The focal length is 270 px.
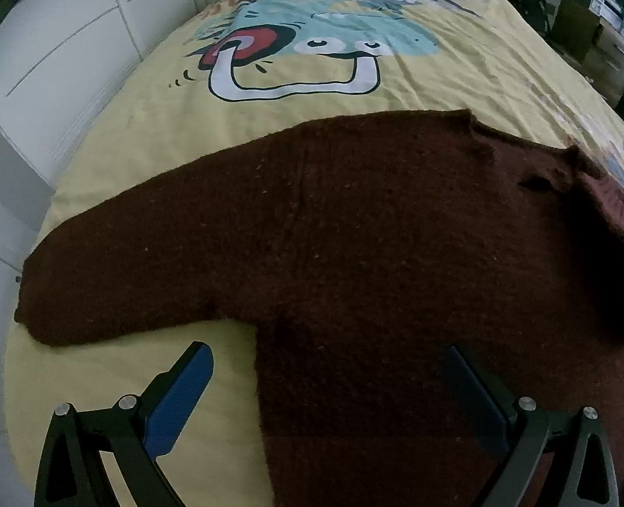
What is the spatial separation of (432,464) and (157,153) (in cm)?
40.5

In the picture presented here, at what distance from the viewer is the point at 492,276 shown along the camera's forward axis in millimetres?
168

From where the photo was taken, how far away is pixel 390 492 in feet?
0.395

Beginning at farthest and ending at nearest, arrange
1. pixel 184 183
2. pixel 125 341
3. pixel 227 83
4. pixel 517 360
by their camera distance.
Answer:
pixel 227 83
pixel 184 183
pixel 125 341
pixel 517 360

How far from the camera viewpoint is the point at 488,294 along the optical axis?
165 millimetres

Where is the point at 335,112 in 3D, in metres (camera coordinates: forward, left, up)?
(0.266, -0.024, 0.154)

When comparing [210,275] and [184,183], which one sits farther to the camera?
[184,183]

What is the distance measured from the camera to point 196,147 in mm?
269

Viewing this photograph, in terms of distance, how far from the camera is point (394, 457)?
0.131 meters

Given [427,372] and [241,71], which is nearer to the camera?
[427,372]

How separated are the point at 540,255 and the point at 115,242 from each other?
39.1 cm

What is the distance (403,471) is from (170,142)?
1.302 feet

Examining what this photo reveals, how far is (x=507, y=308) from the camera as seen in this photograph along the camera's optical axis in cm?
15.8

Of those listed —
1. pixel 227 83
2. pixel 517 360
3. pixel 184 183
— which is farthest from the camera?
pixel 227 83

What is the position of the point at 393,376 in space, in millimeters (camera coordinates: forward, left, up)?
(151, -50, -76)

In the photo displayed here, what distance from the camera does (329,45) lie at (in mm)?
353

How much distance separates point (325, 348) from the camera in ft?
0.531

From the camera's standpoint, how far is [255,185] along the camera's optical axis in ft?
0.708

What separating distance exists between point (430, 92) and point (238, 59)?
312 mm

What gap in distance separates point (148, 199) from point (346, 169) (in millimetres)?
191

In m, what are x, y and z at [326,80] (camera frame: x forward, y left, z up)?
(0.299, -0.015, 0.223)

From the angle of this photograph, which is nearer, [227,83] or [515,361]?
[515,361]

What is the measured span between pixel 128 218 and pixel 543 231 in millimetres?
394
